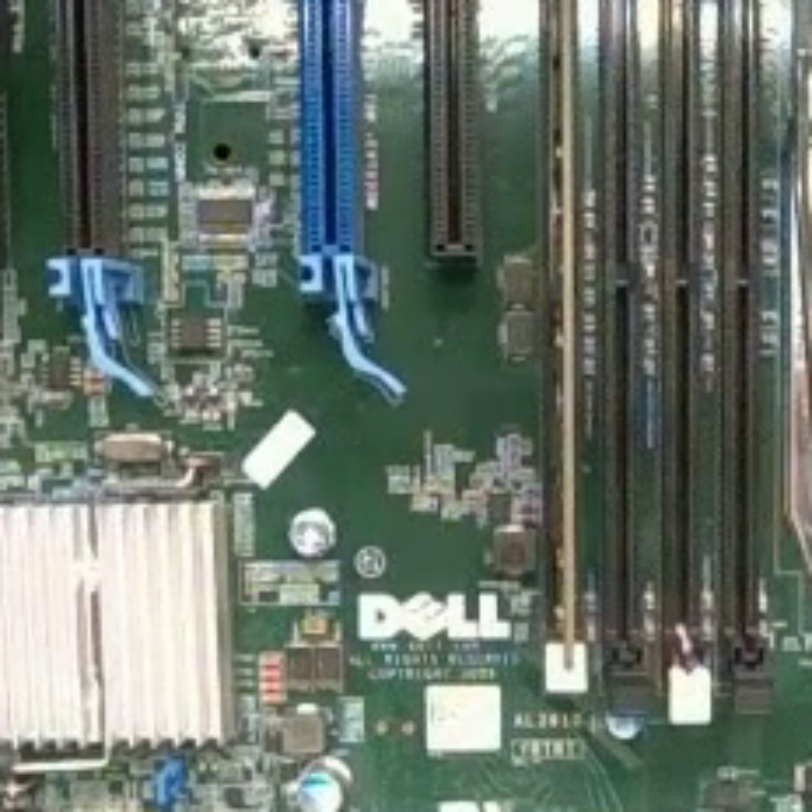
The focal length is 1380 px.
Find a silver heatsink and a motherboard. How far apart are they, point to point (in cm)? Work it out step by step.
Silver heatsink: pixel (96, 624), depth ≈ 23.5 cm
Motherboard: pixel (743, 281), depth ≈ 23.3 cm
Difference across the image ≈ 12.4 cm
Depth difference = 23.5 − 23.3 = 0.2 cm
Distance = √(difference across the image² + depth difference²) = √(12.4² + 0.2²) = 12.4 cm
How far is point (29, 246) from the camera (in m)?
0.237
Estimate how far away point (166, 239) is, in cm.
23.7
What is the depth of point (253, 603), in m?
0.241
